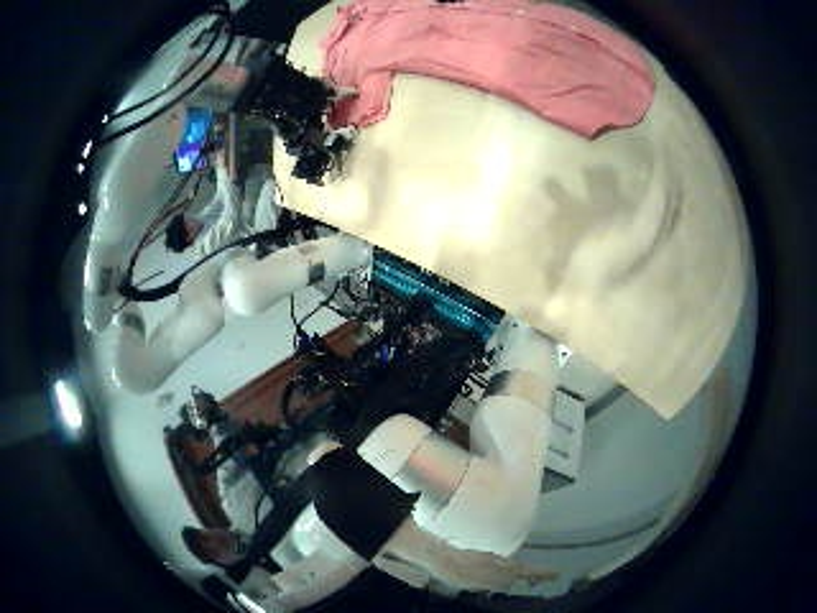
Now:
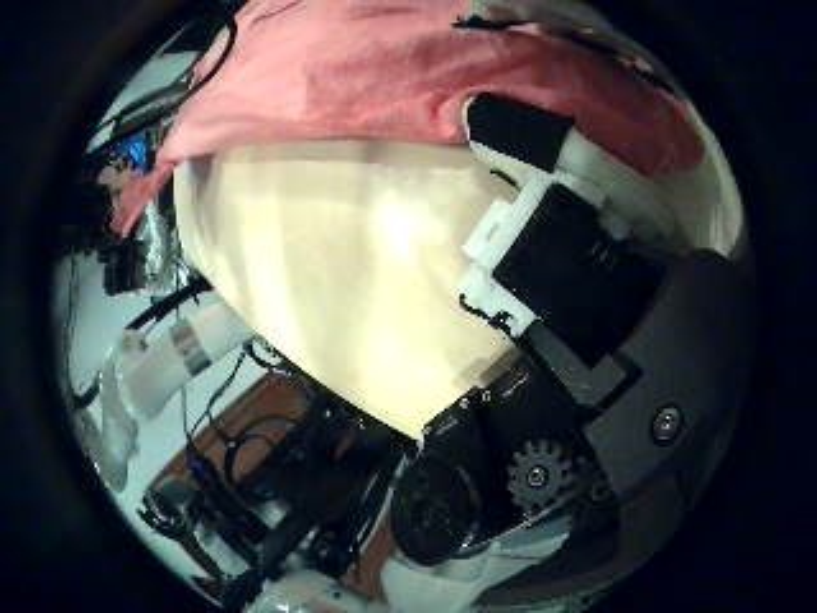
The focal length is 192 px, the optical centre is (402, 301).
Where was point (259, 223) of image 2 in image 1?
[426, 167]
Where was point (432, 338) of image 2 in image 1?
[522, 217]
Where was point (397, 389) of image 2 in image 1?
[499, 257]
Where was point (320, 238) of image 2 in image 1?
[473, 175]
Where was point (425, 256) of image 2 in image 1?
[521, 182]
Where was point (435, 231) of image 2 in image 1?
[525, 173]
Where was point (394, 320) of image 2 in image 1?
[505, 210]
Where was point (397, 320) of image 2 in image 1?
[507, 210]
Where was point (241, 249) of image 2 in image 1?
[398, 183]
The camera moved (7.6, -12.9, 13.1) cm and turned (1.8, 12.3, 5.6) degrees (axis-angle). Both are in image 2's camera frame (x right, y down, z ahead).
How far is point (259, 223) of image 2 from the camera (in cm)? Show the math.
Match in image 1: (426, 167)
Lens distortion: too large to triangulate
Depth ≈ 12.4 cm
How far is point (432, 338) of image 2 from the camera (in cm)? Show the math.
Match in image 1: (522, 217)
Lens distortion: too large to triangulate
Depth ≈ 10.1 cm
